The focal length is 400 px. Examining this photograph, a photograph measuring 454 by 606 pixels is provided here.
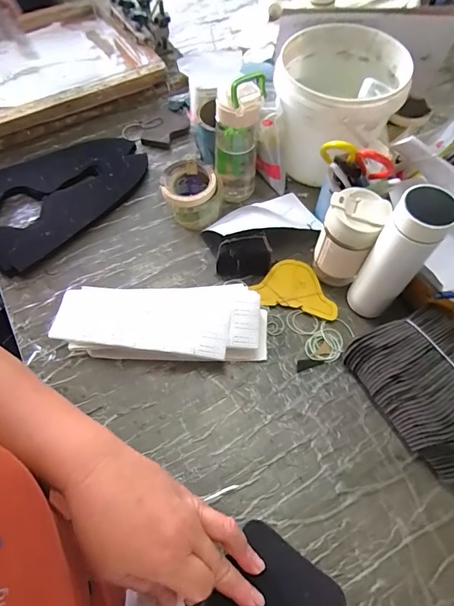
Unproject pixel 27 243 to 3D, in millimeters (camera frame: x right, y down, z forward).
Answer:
(-337, -101, 657)

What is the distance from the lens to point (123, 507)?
29.0 cm

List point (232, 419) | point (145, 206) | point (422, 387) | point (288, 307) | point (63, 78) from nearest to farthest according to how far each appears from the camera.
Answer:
point (422, 387) < point (232, 419) < point (288, 307) < point (145, 206) < point (63, 78)

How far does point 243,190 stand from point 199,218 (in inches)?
4.52

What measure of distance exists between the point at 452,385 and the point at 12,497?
0.464 metres

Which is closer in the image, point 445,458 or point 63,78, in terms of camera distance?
point 445,458

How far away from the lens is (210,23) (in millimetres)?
1011

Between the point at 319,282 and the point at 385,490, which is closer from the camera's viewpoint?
the point at 385,490

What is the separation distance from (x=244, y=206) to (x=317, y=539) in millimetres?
515

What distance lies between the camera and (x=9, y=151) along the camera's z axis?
0.775 metres

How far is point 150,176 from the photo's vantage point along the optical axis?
76.0 cm

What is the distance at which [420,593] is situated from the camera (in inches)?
18.49

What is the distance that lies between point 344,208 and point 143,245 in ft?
1.115

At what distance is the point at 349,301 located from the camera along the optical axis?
627mm

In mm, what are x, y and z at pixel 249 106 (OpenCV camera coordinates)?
(32, -284, 562)

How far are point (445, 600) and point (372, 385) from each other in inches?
9.39

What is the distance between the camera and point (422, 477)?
1.724 ft

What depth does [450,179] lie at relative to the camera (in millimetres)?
537

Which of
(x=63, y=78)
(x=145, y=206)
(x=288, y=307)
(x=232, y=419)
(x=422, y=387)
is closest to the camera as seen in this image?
(x=422, y=387)

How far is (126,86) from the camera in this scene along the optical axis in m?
0.817

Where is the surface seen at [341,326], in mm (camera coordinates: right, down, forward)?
(177, 36, 628)

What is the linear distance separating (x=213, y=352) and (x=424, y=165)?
0.391m

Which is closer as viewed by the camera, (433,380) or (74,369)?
(433,380)
